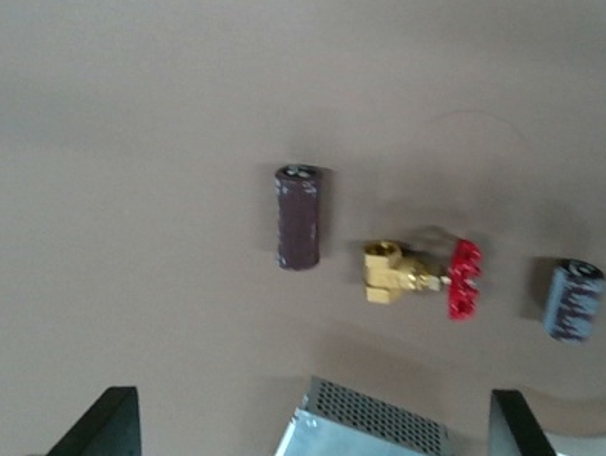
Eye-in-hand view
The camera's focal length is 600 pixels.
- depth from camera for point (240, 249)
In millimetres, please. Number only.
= 412
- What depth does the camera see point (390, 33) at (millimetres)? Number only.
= 340
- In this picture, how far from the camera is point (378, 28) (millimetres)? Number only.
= 340
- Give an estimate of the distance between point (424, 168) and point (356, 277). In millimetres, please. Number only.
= 90
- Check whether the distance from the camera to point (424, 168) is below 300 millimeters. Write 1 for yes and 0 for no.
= 0
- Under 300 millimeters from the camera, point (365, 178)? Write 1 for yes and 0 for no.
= 0
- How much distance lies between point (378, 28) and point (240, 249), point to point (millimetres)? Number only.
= 173
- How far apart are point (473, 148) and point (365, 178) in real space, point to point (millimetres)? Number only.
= 70
